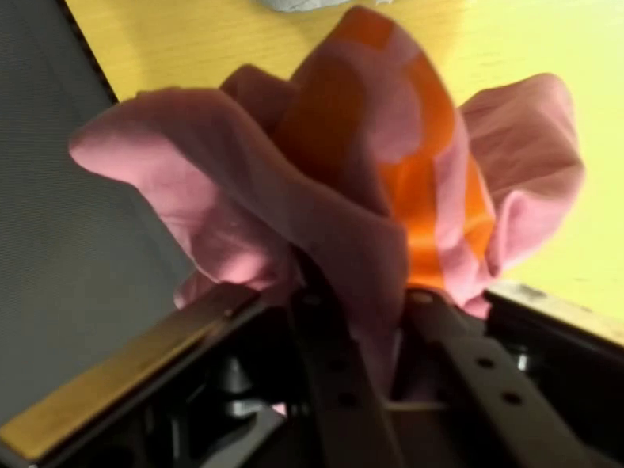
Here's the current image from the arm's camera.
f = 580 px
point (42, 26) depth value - 44.4 cm
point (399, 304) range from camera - 13.1 cm
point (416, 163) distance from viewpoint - 14.0 cm
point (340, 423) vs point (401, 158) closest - point (340, 423)
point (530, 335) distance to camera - 12.3 cm
